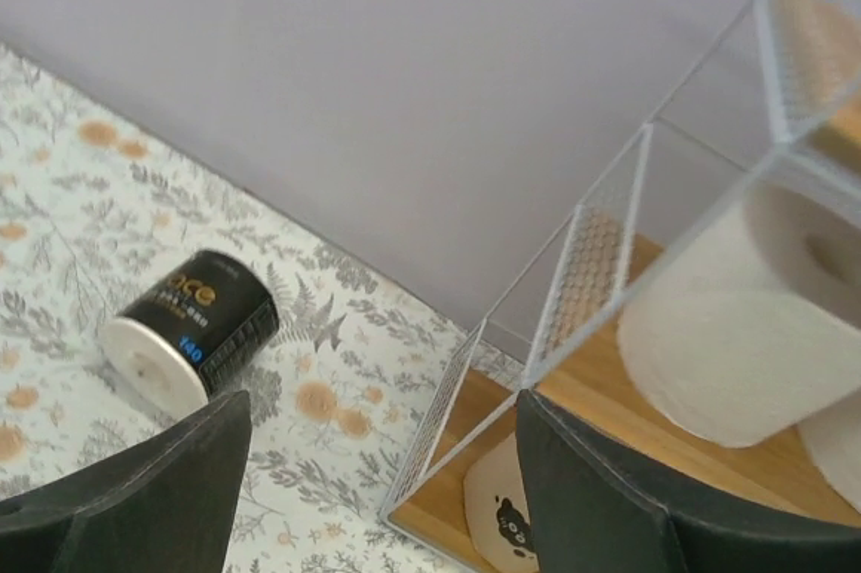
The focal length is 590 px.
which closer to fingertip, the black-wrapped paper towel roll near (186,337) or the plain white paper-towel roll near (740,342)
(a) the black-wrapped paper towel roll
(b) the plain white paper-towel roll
(b) the plain white paper-towel roll
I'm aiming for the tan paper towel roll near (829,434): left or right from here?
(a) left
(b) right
(b) right
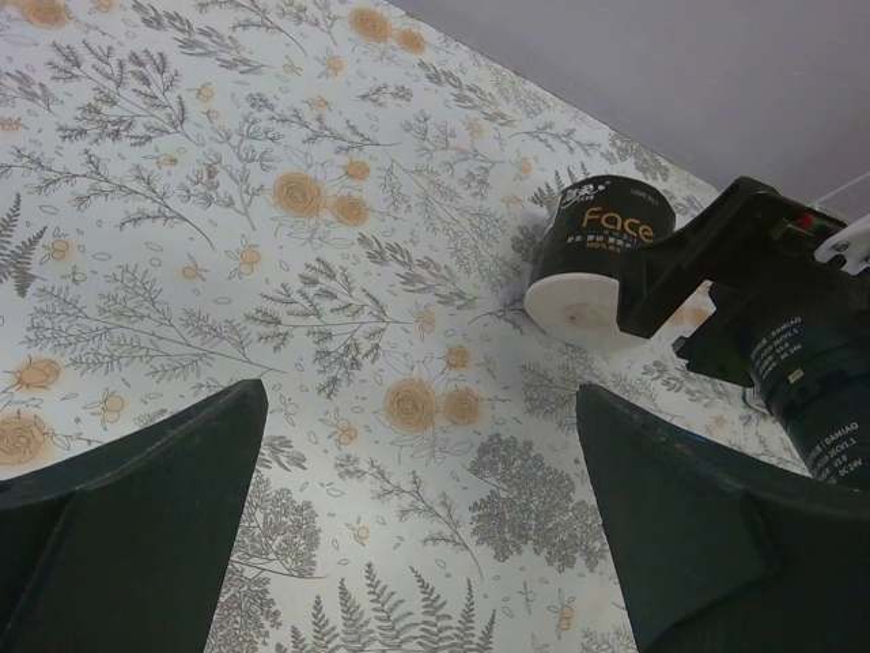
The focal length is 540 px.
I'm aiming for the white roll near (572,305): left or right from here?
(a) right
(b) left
(a) right
